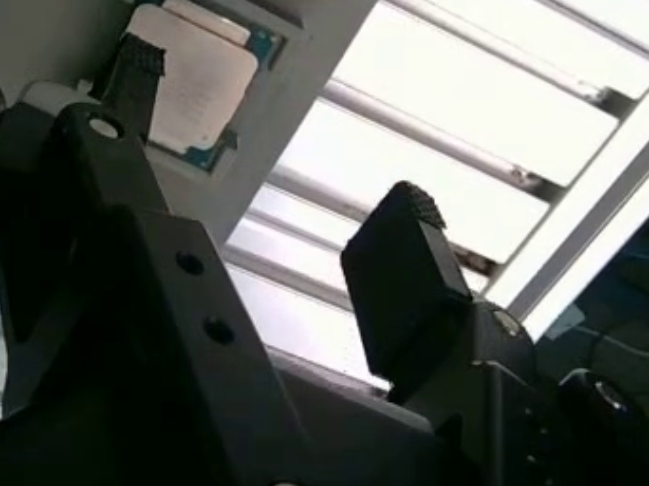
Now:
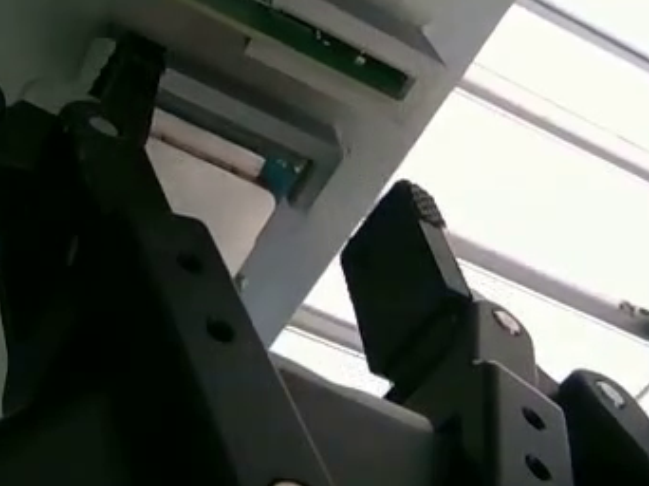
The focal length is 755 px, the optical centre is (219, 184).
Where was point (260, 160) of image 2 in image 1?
[247, 33]
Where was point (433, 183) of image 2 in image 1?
[370, 65]
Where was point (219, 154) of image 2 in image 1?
[218, 29]
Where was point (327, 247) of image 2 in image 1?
[294, 111]
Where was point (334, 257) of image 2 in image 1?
[300, 122]
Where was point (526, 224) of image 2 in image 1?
[437, 99]
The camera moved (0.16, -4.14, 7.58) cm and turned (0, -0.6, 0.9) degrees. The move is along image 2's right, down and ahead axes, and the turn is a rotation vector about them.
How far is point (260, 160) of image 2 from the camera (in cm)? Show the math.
In image 1: (247, 33)
Lens distortion: small
Corrected for the turn = (247, 33) rotated by (0, 0.6, -0.9) degrees = (253, 32)
Parallax in y = 32 - 160 = -128 px
Pixels from centre = 32 - 184 = -152 px
Depth = (focal length · move down - pixels from centre · move ahead) / parallax = (755 · (-4.14) - (-152) · 7.58) / (-128) = (-3125.7 - (-1152.16)) / (-128) = -1973.54 / (-128) = 15.4 cm
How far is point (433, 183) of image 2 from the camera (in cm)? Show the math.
In image 1: (370, 65)
Lens distortion: small
Corrected for the turn = (370, 65) rotated by (0, 0.6, -0.9) degrees = (376, 62)
Parallax in y = 62 - 183 = -121 px
Pixels from centre = 62 - 184 = -122 px
Depth = (focal length · move down - pixels from centre · move ahead) / parallax = (755 · (-4.14) - (-122) · 7.58) / (-121) = (-3125.7 - (-924.76)) / (-121) = -2200.94 / (-121) = 18.2 cm
